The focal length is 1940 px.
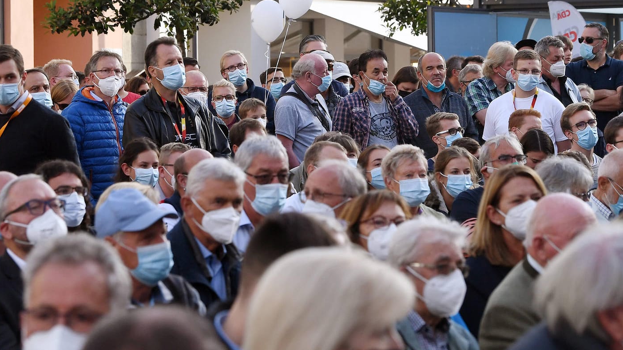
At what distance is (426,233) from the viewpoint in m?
9.10

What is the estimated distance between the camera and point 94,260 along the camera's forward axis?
6.57 m

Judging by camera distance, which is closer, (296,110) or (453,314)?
(453,314)

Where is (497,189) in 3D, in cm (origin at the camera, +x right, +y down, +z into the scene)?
(111, 9, 1158)

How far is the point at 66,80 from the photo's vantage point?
2007 centimetres

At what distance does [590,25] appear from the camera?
77.1 feet

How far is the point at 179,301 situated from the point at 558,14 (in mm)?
22251

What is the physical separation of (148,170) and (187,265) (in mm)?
4548

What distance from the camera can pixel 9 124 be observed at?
14.4 metres

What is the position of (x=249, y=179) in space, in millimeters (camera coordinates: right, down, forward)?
(-411, 31, 12915)

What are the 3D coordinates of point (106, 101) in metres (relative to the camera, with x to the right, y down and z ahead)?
(-1.83, -0.65, 17.29)

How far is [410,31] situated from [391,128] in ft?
133

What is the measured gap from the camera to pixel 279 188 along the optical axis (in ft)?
42.3

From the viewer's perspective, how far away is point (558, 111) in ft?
64.0

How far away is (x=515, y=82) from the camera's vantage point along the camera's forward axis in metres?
20.2

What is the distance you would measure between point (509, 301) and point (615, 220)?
2.36ft

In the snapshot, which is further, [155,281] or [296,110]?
[296,110]

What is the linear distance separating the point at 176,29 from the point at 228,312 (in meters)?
24.4

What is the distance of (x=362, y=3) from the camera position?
60.8 meters

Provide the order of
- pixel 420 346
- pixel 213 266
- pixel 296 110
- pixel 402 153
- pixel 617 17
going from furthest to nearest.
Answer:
1. pixel 617 17
2. pixel 296 110
3. pixel 402 153
4. pixel 213 266
5. pixel 420 346

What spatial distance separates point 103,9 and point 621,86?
1139cm

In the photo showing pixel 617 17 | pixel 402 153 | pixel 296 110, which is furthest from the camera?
pixel 617 17

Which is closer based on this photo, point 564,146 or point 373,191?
point 373,191
